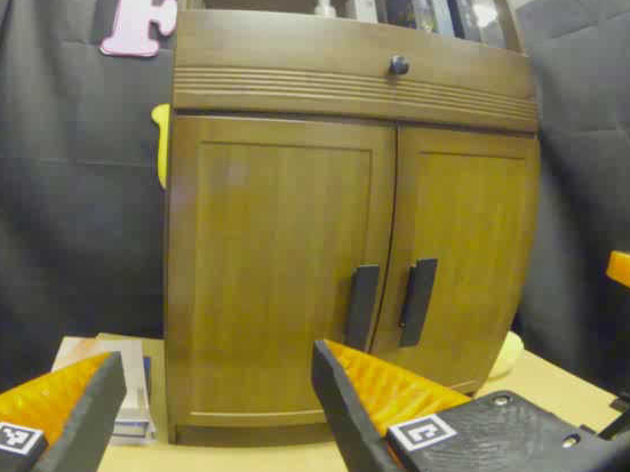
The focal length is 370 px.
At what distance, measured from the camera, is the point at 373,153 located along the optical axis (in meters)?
0.447

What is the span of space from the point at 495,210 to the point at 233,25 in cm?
47.6

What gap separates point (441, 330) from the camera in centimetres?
53.0

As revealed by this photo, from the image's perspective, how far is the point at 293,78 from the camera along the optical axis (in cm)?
39.8

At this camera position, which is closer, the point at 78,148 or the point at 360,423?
the point at 360,423

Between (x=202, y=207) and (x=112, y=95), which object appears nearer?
(x=202, y=207)

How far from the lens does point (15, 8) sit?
640 millimetres

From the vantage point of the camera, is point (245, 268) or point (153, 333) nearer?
point (245, 268)

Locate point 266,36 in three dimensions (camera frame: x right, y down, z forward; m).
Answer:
(-0.045, -0.273, 0.380)

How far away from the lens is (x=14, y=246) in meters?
0.785

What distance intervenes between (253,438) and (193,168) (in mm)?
536

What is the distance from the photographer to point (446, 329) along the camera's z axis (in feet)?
1.748

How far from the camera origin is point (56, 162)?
2.705 ft

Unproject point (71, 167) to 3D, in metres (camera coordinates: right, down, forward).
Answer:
(-0.685, -0.204, 0.850)

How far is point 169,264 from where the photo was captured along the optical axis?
40.2 cm

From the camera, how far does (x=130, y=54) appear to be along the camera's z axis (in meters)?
0.883

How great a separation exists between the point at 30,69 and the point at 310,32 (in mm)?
935

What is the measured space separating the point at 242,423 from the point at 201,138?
1.554 ft

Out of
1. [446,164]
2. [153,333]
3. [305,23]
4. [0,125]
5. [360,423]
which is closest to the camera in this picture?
[360,423]

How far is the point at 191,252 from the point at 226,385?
232 millimetres

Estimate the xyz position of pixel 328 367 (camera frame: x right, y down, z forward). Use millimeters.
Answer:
(9, 65, 151)

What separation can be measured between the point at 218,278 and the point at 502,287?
45.5cm

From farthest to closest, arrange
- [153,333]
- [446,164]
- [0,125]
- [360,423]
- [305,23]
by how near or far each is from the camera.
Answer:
1. [153,333]
2. [0,125]
3. [446,164]
4. [305,23]
5. [360,423]
